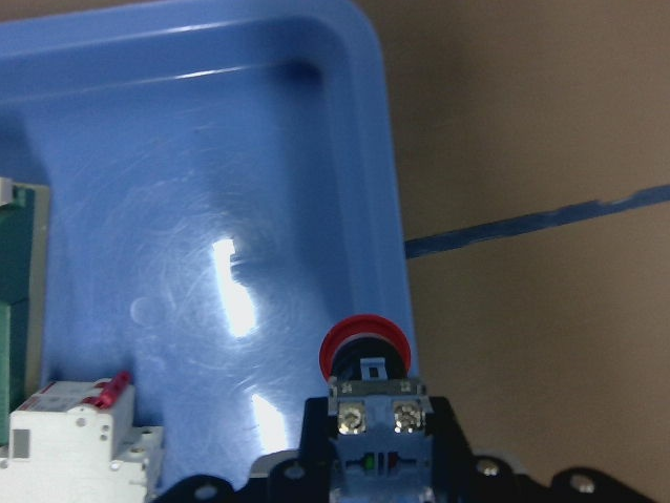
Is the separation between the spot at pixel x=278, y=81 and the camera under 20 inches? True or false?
True.

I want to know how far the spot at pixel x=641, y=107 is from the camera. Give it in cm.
Looks like 27.1 centimeters.

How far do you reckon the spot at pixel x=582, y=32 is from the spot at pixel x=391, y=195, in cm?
My estimate is 14.3 centimeters.

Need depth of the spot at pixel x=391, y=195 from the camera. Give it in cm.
23.2 centimeters from the camera.

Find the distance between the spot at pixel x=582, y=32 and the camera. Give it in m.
Roughly 0.260 meters from the viewpoint.

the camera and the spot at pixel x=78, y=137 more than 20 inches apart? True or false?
False.

